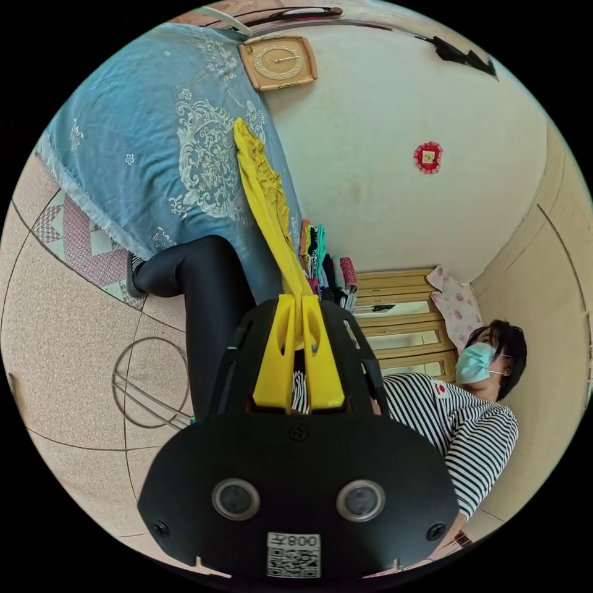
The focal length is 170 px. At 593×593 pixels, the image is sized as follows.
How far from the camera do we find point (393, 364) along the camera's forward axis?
1.938 m

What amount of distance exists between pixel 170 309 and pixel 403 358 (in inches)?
97.40

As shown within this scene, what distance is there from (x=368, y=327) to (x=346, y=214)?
56.89 inches

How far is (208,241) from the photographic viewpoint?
41.8 centimetres

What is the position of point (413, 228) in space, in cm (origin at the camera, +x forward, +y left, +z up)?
(170.5, -136.9, 85.3)

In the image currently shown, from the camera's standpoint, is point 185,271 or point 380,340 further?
point 380,340

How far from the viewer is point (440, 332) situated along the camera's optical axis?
1.912 m

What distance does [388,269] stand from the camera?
2.472 metres

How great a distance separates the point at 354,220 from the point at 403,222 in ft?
1.897

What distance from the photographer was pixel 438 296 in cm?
203.1

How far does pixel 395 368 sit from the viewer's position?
190.9 centimetres

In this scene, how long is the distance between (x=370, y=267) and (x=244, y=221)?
2.292m

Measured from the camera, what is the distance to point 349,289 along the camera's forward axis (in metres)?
1.868

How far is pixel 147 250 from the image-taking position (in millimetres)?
443

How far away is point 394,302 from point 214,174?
244.5cm

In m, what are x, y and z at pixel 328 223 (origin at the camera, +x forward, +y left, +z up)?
(1.807, -0.331, 0.850)

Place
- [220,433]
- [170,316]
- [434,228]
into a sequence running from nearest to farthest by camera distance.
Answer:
1. [220,433]
2. [170,316]
3. [434,228]

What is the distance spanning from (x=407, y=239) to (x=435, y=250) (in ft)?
1.829

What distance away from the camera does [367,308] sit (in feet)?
7.605

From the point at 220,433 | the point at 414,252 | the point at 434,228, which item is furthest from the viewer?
the point at 414,252

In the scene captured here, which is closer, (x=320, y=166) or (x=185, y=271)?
(x=185, y=271)

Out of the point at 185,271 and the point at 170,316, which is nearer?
the point at 185,271

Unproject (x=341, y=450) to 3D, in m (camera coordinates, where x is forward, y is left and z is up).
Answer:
(0.043, -0.014, -0.049)
